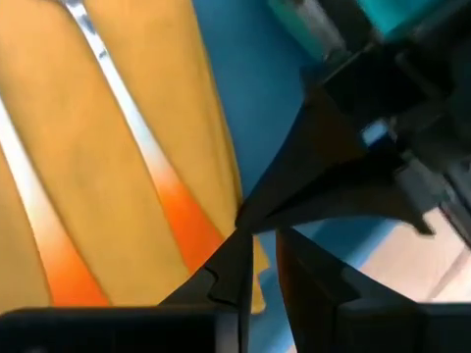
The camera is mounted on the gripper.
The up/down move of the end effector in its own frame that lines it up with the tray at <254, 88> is 4.3 centimeters up.
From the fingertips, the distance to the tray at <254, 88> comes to 8.6 centimeters.
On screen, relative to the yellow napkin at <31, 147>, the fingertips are lower.
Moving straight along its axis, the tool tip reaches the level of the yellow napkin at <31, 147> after 2.3 centimeters.
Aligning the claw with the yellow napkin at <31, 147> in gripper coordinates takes 8.8 centimeters left and 2.5 centimeters up.
